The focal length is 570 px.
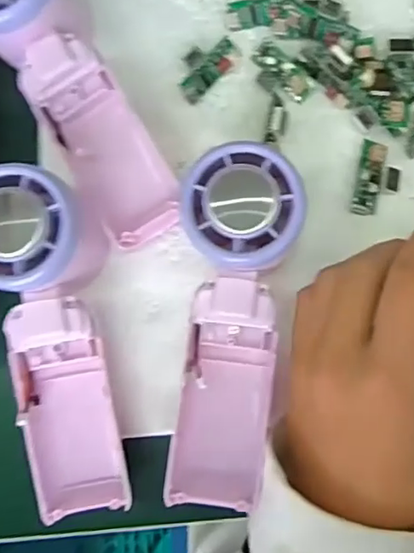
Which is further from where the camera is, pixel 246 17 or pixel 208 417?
pixel 246 17

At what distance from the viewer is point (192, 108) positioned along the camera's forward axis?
1.040ft

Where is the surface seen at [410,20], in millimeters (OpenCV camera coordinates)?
(114, -143, 304)

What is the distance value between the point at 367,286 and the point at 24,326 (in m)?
0.160

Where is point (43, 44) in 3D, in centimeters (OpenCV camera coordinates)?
(-7.8, -11.3, 28.9)

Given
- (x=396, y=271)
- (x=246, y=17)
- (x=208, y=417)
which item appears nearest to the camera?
(x=396, y=271)

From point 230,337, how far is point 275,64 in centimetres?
14.9

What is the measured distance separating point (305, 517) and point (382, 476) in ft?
0.133

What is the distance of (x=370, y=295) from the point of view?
231 mm

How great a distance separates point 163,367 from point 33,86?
156 mm

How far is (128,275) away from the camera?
0.302 m

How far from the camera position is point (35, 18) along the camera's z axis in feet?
0.930

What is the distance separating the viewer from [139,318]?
0.305 meters

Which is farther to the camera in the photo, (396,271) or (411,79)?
(411,79)

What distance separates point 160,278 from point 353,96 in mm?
140

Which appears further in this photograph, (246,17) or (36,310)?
(246,17)

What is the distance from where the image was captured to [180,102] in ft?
1.041

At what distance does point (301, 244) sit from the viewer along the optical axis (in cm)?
29.4

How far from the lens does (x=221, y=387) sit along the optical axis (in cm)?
26.9

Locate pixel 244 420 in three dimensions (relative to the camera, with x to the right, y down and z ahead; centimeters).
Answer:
(1.8, 6.7, 26.7)

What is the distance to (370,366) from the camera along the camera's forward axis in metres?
0.217

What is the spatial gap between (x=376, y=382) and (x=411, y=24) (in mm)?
209

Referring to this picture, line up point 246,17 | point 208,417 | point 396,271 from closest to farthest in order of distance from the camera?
1. point 396,271
2. point 208,417
3. point 246,17
